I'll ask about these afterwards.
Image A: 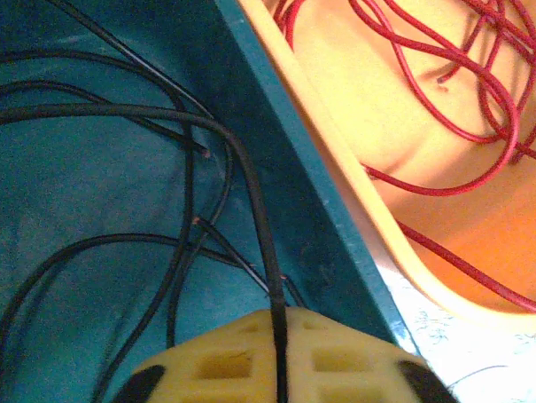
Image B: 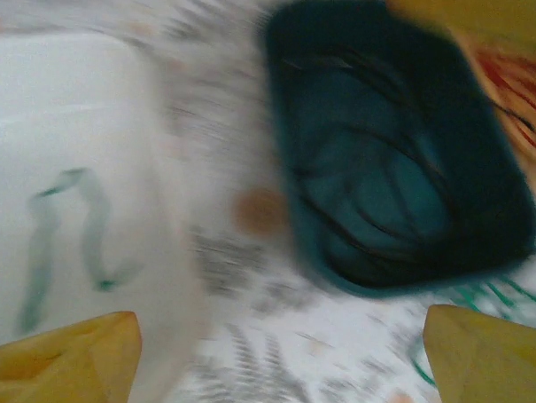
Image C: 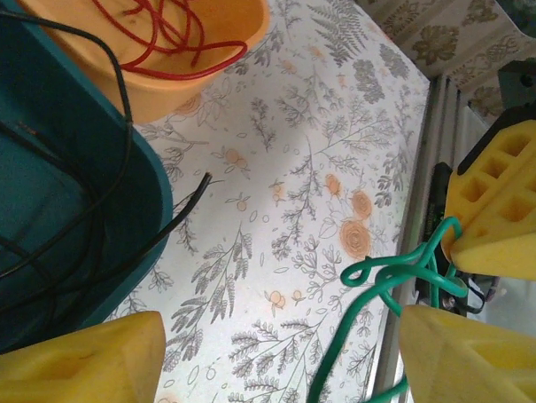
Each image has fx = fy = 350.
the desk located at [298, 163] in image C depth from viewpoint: 31.7 cm
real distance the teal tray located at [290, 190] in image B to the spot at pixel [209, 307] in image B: 9.9 cm
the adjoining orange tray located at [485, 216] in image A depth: 16.4 cm
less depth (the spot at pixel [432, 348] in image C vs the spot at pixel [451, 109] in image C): the spot at pixel [432, 348] in image C
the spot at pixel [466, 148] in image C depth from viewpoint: 51.1 cm
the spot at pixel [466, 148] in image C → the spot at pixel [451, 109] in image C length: 7.0 cm
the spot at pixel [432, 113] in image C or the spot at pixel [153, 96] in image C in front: the spot at pixel [153, 96] in image C
